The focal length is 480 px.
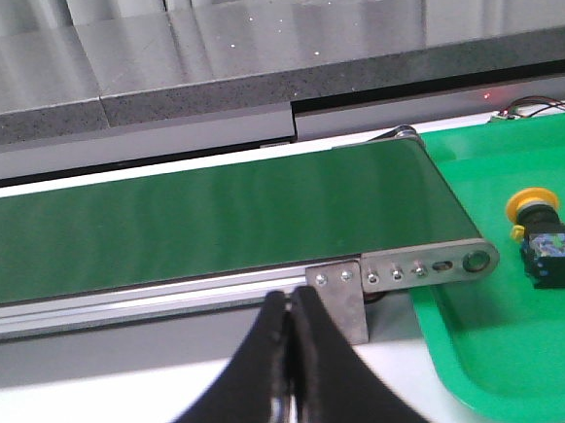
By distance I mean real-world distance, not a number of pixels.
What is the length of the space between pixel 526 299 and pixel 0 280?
0.355 m

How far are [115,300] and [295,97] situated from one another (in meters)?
0.350

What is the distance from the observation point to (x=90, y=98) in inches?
22.21

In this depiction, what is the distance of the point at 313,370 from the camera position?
3.11 inches

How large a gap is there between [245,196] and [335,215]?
3.08 inches

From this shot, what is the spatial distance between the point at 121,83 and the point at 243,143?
6.75 inches

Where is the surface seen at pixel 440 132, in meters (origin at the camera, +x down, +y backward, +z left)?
(-0.082, -0.498, -0.165)

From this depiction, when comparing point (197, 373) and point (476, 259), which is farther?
point (197, 373)

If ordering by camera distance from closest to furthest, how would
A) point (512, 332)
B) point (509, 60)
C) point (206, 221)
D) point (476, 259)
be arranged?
point (476, 259) < point (512, 332) < point (206, 221) < point (509, 60)

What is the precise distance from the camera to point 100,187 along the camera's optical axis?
0.421 metres

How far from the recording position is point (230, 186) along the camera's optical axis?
389 mm

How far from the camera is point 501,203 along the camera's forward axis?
0.431 m

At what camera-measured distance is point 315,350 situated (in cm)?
8.5

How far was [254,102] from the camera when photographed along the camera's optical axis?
0.570 metres

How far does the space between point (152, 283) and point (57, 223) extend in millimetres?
128

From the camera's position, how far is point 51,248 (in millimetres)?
351

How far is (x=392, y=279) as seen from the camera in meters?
0.293

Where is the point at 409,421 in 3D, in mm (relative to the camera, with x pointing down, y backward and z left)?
(27, -64, -17)

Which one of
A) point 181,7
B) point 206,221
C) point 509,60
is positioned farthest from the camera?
point 181,7

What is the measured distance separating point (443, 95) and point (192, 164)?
32.6cm

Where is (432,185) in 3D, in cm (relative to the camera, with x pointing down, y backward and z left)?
(-1.9, -34.5, -10.8)

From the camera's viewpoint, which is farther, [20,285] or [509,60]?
[509,60]

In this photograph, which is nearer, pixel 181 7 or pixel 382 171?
pixel 382 171
